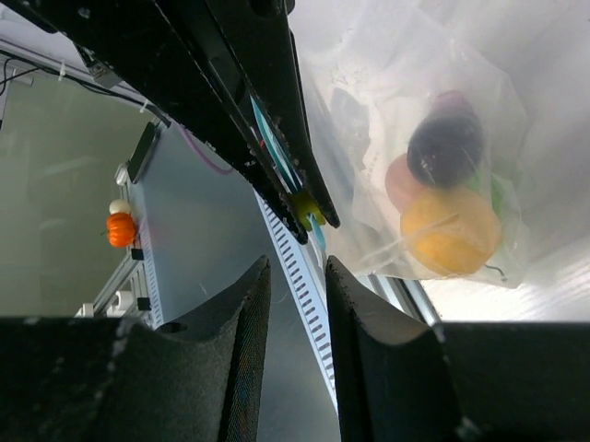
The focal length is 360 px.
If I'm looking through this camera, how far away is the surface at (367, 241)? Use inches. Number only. 15.1
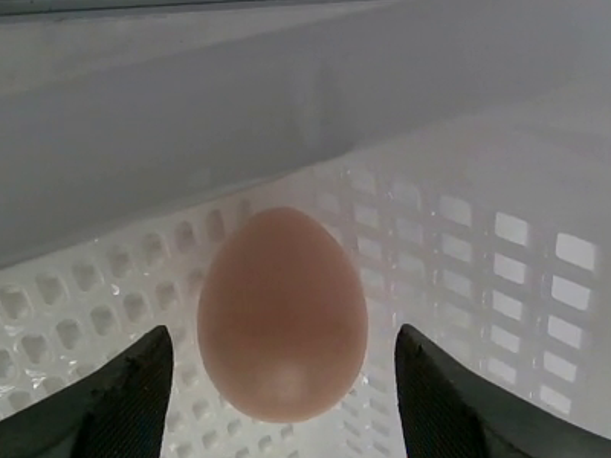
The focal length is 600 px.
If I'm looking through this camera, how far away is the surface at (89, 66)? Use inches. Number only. 5.8
